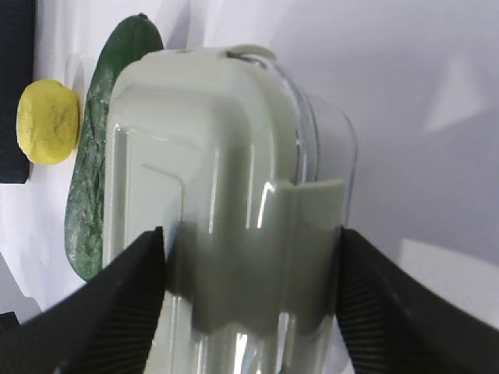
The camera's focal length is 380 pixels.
If a sheet were pulled sideways across the picture so it covered the lemon before the dark green cucumber, which side would it come from, right or left?
Left.
Which side of the lemon, left or right in the camera view, faces away from the dark green cucumber?
Left.
If a sonar at the camera pinged, whose echo would come back first, the lemon or the dark green cucumber?
The dark green cucumber.
